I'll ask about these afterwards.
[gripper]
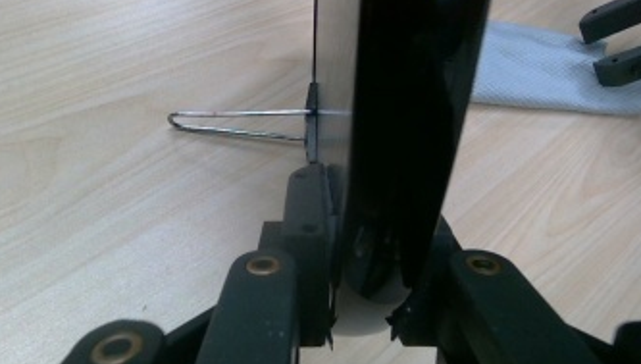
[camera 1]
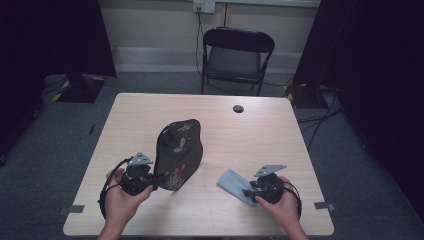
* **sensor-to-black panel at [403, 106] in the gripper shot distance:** 0.052 m.
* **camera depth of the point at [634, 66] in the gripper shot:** 0.260 m.
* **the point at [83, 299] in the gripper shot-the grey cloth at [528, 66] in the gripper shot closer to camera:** The point at [83, 299] in the gripper shot.
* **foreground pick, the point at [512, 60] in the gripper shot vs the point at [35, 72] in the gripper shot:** The point at [35, 72] in the gripper shot.
